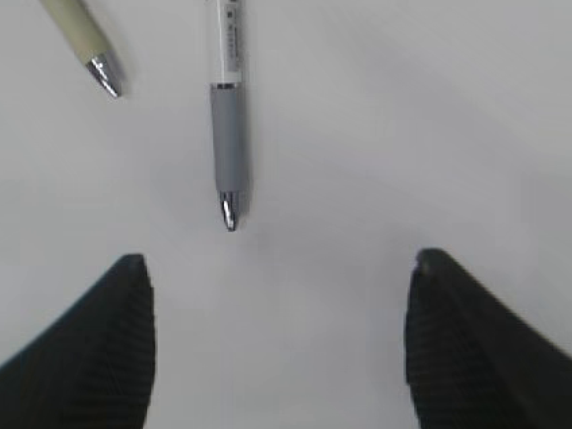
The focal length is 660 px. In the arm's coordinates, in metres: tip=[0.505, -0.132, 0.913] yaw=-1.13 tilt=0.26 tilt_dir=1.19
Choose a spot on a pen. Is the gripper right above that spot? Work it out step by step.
Pen: at (92, 46)
Spot straight below the gripper: (332, 121)
Error right in the image: about -0.089 m
Error up in the image: about 0.027 m
Image right, in the arm's axes = (cos(yaw), sin(yaw)) = (cos(-1.13), sin(-1.13)) = (0.427, -0.904)
Image up, in the arm's axes = (-sin(yaw), cos(yaw)) = (0.904, 0.427)
Move = error right * image right + error up * image up = -0.089 * (0.427, -0.904) + 0.027 * (0.904, 0.427) = (-0.014, 0.092) m
Goal = tip + move = (0.505, -0.132) + (-0.014, 0.092) = (0.491, -0.040) m
Length of the move = sqrt((-0.014)^2 + 0.092^2) = 0.093 m
Lined up (within 0.02 m)? 0.093 >= 0.02, so no
